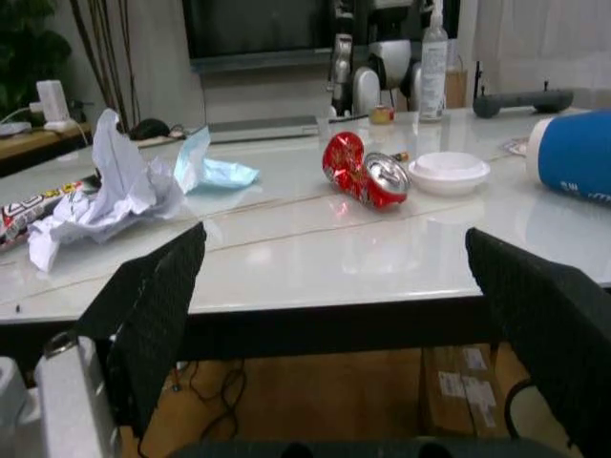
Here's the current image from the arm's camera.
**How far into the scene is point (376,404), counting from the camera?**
About 115.2cm from the camera.

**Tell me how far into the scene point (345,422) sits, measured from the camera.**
Close to 109.7cm.

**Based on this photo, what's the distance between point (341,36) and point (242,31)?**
Roughly 145.1cm.

